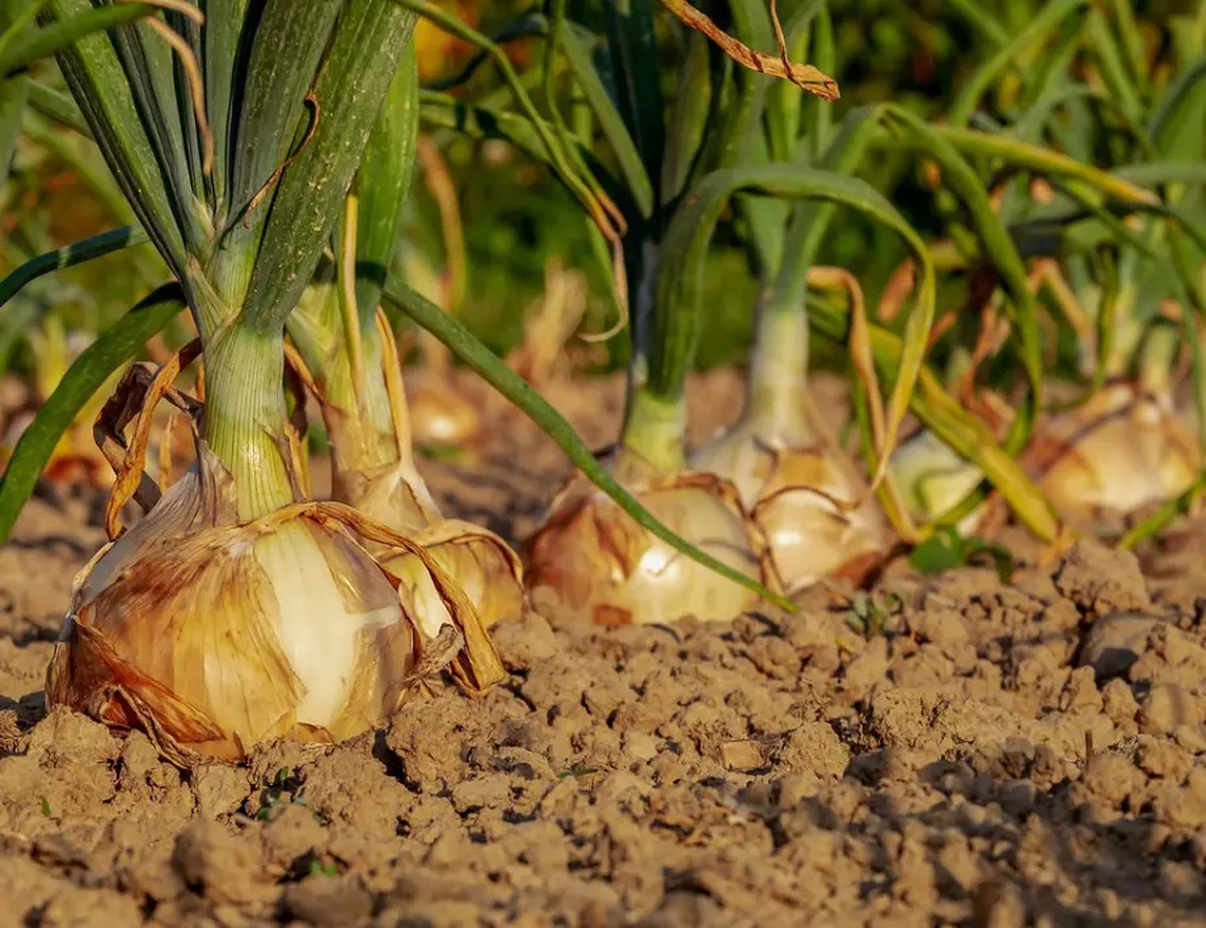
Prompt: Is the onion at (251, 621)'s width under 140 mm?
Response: yes

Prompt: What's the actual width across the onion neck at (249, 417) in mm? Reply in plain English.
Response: roughly 19 mm

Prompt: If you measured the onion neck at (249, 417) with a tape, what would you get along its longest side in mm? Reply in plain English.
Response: Approximately 48 mm.

